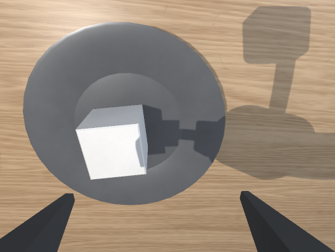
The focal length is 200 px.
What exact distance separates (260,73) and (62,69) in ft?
0.736

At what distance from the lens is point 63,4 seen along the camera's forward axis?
0.195 metres

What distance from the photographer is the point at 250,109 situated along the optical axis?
0.833ft

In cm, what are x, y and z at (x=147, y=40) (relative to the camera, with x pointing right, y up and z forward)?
(-2.0, 8.6, 20.0)

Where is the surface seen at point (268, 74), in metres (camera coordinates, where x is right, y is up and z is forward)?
(0.121, 0.062, 0.236)

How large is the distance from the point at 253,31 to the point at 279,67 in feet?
0.184

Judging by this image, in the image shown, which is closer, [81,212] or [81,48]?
[81,48]

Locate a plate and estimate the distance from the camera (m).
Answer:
(125,80), 0.226 m

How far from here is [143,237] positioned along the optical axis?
344 mm

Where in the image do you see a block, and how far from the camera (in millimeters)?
(114, 142), 191 millimeters

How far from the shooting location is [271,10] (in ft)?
0.683

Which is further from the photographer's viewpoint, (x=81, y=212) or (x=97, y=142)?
(x=81, y=212)

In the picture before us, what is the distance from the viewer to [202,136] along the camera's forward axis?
25.3 centimetres

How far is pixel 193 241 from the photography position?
0.355 meters

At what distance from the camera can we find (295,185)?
0.313 metres

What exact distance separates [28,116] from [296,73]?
1.044 ft

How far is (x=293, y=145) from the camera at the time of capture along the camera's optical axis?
0.281 metres

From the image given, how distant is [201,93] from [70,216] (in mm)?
279

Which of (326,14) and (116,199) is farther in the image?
(116,199)
